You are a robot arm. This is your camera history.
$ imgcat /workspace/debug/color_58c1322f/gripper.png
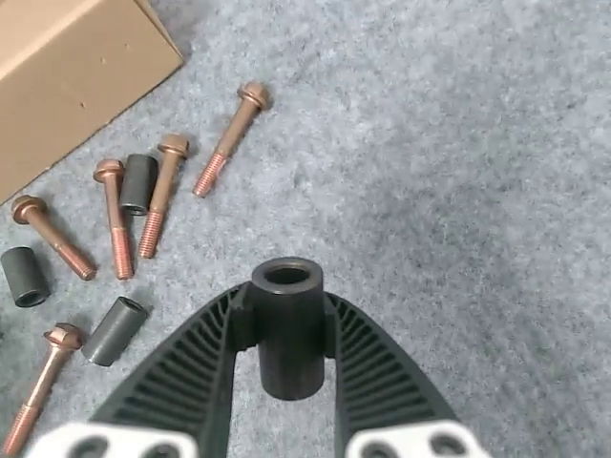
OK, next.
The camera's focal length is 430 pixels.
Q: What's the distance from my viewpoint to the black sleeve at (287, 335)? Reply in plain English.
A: From the lens, the black sleeve at (287, 335) is about 12 cm away.
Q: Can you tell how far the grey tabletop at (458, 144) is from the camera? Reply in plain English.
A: Along the camera's viewing axis, the grey tabletop at (458, 144) is 23 cm out.
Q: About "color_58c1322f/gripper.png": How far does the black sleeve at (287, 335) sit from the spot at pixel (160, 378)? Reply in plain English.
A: A string stretched from the spot at pixel (160, 378) to the black sleeve at (287, 335) would measure 4 cm.
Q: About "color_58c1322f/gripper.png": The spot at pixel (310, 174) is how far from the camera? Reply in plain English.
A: The camera is separated from the spot at pixel (310, 174) by 25 cm.
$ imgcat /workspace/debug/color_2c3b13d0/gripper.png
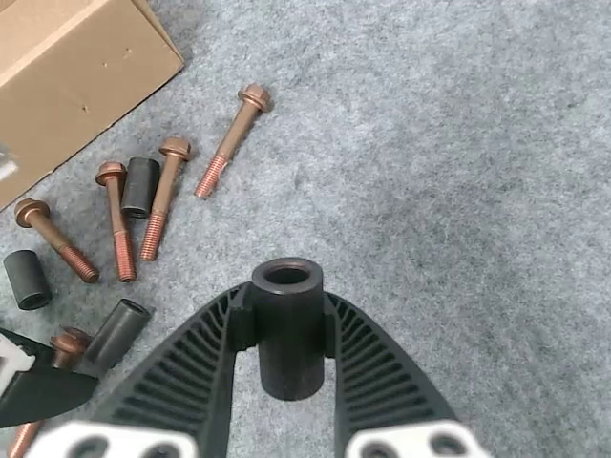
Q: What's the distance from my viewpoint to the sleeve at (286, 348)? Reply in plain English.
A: The depth of the sleeve at (286, 348) is 12 cm.
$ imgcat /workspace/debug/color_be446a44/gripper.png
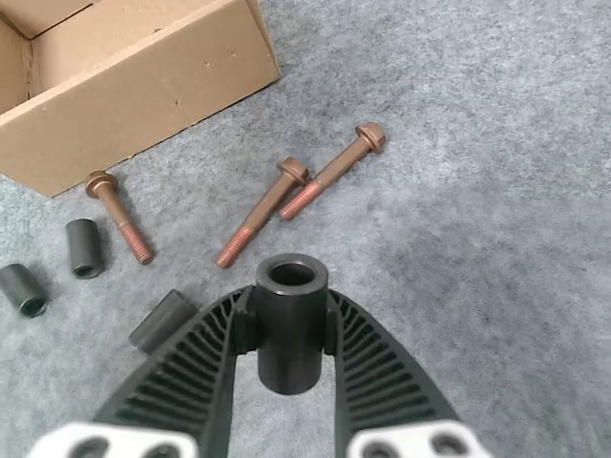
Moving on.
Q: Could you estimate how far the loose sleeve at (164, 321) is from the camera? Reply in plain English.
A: In this image, the depth of the loose sleeve at (164, 321) is roughly 23 cm.
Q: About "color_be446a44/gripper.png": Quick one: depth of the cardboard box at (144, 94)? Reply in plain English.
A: The cardboard box at (144, 94) appears at a camera distance of 26 cm.
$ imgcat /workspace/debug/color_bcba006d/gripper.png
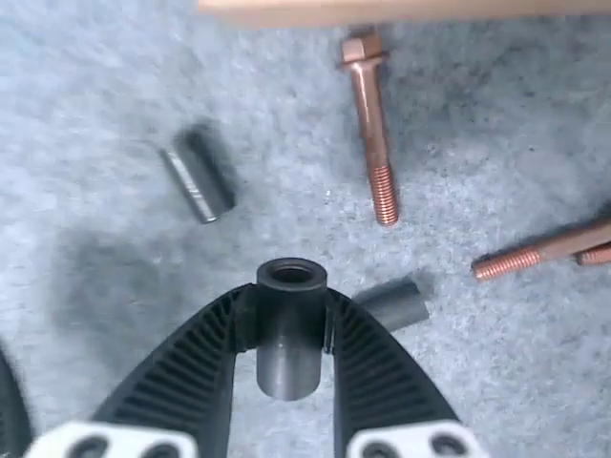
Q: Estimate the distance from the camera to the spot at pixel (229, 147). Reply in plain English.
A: In this image, the depth of the spot at pixel (229, 147) is roughly 18 cm.
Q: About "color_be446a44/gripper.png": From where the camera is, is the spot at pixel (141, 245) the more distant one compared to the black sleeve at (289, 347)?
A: Yes.
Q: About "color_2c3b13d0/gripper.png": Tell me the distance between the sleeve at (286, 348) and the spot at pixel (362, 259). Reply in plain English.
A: The real-world distance between the sleeve at (286, 348) and the spot at pixel (362, 259) is approximately 11 cm.
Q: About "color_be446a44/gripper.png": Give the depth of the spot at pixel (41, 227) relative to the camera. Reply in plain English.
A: From the look of it, the spot at pixel (41, 227) is 29 cm from the camera.
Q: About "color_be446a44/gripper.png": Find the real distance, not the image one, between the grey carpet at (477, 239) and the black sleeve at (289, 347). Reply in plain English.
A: Going straight from the grey carpet at (477, 239) to the black sleeve at (289, 347) covers 15 cm.
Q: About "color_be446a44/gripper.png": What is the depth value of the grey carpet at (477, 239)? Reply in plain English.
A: The range from the camera to the grey carpet at (477, 239) is 22 cm.
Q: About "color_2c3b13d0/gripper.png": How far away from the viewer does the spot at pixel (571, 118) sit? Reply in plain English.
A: The camera is separated from the spot at pixel (571, 118) by 22 cm.
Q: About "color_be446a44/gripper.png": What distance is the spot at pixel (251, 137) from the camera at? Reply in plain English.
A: The estimated depth of the spot at pixel (251, 137) from the camera is 28 cm.
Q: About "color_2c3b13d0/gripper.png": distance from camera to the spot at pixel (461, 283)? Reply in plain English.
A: The spot at pixel (461, 283) has a depth from the camera of 21 cm.
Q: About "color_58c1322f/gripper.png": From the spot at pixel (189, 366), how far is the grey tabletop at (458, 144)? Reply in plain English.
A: The direct distance between the spot at pixel (189, 366) and the grey tabletop at (458, 144) works out to 19 cm.
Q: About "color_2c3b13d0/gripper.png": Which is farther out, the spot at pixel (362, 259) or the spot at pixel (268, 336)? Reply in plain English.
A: In terms of distance to the camera, between the spot at pixel (362, 259) and the spot at pixel (268, 336) the larger belongs to the spot at pixel (362, 259).
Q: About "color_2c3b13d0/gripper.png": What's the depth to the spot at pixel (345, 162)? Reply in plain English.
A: The distance from the camera to the spot at pixel (345, 162) is 24 cm.
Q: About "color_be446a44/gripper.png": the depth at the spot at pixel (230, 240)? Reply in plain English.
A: Relative to the camera, the spot at pixel (230, 240) sits at a depth of 25 cm.
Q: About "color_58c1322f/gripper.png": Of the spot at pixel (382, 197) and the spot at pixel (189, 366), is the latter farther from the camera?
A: No.
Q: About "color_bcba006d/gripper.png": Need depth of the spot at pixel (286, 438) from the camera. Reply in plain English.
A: From where the picture was taken, the spot at pixel (286, 438) is about 24 cm away.
